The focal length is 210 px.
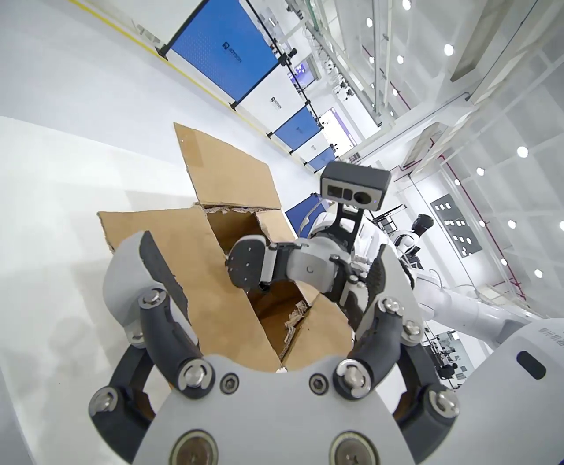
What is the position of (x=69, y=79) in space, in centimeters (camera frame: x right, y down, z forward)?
(-128.1, -99.2, 118.5)

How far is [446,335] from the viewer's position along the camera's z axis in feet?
22.163

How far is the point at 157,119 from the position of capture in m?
1.736

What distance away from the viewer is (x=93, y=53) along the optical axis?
1446 mm

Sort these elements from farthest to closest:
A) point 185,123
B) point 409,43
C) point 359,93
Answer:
1. point 359,93
2. point 409,43
3. point 185,123

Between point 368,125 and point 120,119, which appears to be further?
point 368,125

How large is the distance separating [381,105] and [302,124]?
10.967 ft

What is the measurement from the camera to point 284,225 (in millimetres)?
543

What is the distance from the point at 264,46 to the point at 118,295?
378.8 cm

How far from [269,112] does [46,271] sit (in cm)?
449.2

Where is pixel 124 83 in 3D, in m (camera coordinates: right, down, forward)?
(-1.199, -1.229, 1.583)

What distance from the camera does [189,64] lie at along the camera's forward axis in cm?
257.1

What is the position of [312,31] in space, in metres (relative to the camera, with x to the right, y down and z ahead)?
(1.026, -5.601, 5.416)

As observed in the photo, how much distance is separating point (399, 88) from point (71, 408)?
857.6cm

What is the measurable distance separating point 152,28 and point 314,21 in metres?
5.390

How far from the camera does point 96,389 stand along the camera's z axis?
218 millimetres

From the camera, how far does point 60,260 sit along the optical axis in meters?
0.251

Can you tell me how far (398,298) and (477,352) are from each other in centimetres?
984.0

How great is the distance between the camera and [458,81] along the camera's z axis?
14.378ft

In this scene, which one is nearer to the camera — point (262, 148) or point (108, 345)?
point (108, 345)

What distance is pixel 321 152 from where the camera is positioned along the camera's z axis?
19.439 ft

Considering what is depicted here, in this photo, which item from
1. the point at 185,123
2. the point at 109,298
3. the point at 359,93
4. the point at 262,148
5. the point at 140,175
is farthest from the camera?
the point at 359,93

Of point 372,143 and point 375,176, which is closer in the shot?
point 375,176
